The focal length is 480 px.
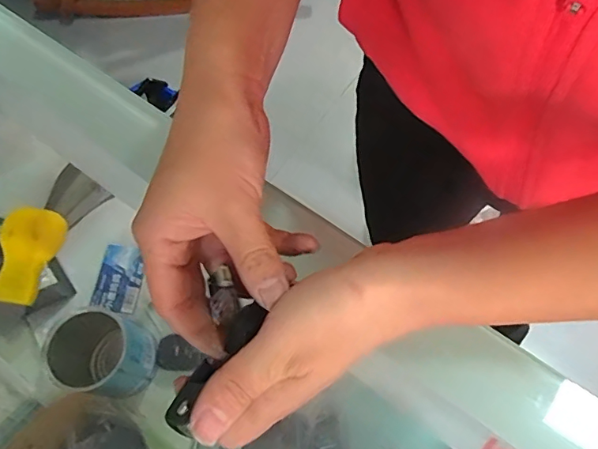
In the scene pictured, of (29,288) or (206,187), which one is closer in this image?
(206,187)

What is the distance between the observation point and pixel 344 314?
190 mm

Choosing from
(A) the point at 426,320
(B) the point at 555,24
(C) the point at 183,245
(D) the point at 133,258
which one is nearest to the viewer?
(B) the point at 555,24

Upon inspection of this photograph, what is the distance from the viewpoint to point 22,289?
0.291m

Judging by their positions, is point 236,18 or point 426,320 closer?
point 426,320

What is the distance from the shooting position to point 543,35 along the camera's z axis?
0.574 feet

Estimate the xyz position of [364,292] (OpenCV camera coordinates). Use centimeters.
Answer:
(2.6, 2.7, 19.1)

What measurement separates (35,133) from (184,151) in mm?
548

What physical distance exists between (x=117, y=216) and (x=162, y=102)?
0.695 metres

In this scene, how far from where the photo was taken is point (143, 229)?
22.2cm

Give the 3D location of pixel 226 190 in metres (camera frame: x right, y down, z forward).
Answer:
(-0.032, -0.015, 0.215)

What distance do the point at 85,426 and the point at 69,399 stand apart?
0.032 m

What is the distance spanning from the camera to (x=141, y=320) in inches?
22.32

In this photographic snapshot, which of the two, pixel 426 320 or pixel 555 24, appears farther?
pixel 426 320

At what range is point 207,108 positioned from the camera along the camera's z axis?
0.703 ft

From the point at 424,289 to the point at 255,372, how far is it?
0.076 meters

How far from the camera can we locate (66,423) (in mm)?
489

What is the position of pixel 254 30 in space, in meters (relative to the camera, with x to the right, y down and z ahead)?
(-0.021, -0.095, 0.238)

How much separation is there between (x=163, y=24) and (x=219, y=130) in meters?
1.543

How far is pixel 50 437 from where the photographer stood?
48.3 cm

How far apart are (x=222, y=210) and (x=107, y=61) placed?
1462 mm

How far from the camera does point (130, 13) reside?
1602 millimetres

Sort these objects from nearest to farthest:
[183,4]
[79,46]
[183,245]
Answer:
1. [183,245]
2. [79,46]
3. [183,4]
